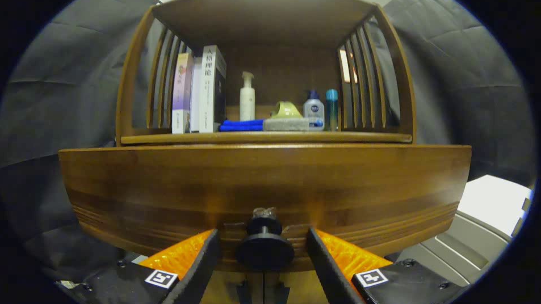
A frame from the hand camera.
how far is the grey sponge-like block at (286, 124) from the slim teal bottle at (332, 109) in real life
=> 300 mm
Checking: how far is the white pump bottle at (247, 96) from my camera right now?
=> 504 mm
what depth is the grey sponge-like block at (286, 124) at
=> 294 mm
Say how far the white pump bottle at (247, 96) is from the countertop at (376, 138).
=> 366 mm
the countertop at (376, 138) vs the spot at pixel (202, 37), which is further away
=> the spot at pixel (202, 37)
